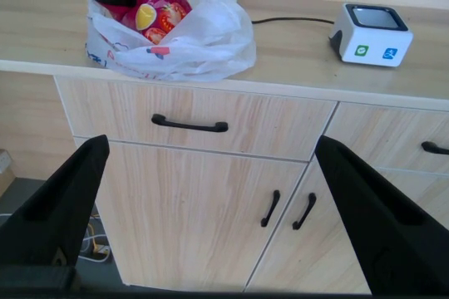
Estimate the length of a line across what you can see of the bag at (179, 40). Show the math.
True span ≈ 24.6 cm
Edge pixels: (87, 40), (254, 40)
Span in pixels = 254 - 87 = 167 px
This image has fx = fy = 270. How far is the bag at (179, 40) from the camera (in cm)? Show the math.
Distance from the camera = focal length * true span / span in pixels = 270 * 24.6 / 167 = 39.8 cm
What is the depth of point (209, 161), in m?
0.530
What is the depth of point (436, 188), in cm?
52.3
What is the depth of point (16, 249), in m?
0.068
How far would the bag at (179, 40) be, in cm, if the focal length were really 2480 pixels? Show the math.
Distance from the camera = focal length * true span / span in pixels = 2480 * 24.6 / 167 = 365.3 cm
